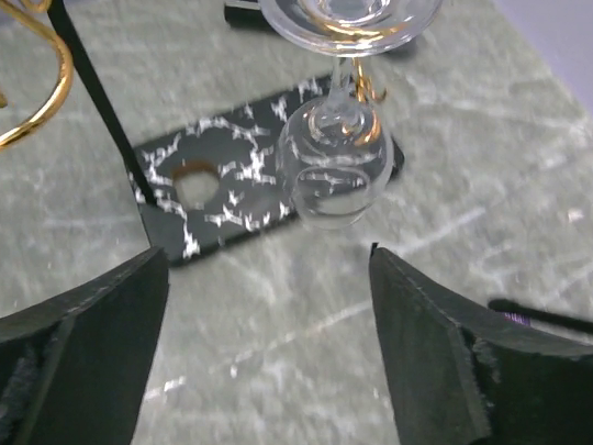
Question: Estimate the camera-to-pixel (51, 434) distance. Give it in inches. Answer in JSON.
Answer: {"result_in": 3.0}

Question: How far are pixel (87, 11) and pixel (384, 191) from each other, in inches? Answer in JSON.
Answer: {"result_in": 18.0}

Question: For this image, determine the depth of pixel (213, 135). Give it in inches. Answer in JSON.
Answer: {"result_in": 17.6}

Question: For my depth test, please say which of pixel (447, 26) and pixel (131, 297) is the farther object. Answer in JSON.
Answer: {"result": "pixel (447, 26)"}

